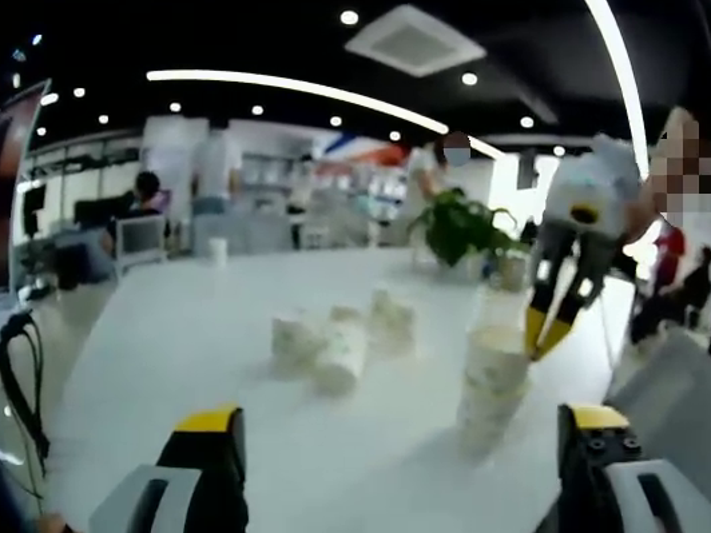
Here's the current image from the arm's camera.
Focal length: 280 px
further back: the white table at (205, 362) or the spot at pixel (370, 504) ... the white table at (205, 362)
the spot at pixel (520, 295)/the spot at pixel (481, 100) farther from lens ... the spot at pixel (481, 100)
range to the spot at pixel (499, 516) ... 147 millimeters
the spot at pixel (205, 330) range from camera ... 467 millimeters
